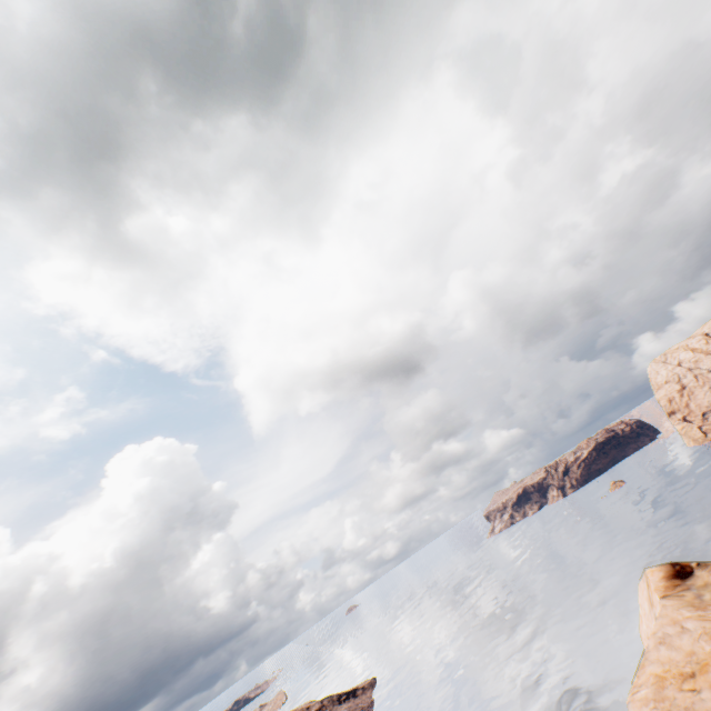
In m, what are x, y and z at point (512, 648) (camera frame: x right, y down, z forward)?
(30.26, 56.35, 68.44)

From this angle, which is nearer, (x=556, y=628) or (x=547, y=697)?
(x=547, y=697)

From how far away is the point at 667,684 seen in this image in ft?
38.0

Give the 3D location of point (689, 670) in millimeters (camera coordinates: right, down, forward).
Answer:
(10726, 10119, 11422)

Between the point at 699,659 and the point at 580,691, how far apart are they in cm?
5248

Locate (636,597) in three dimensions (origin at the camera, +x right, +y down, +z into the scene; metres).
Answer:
(45.96, 39.59, 58.25)

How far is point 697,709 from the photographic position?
10.3m

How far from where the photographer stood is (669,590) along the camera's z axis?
15312mm

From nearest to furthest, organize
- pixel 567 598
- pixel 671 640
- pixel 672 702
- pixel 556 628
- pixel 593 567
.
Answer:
1. pixel 672 702
2. pixel 671 640
3. pixel 556 628
4. pixel 567 598
5. pixel 593 567

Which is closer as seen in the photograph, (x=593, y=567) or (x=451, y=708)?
(x=451, y=708)

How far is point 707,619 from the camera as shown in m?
12.6

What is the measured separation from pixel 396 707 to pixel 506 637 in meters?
28.5

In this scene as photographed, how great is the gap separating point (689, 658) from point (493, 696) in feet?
216

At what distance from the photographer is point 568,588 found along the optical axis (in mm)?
77250

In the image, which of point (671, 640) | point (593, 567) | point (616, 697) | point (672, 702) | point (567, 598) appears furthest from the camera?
point (593, 567)

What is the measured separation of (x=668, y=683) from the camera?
1159 centimetres

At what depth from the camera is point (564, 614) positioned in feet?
222

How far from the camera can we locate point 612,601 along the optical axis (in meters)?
61.4

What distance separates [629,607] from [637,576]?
10.0 meters

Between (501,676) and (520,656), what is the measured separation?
5032 mm

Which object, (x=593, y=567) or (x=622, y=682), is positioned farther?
(x=593, y=567)

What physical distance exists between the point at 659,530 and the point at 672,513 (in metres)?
7.04

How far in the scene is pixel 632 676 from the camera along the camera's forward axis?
143 feet
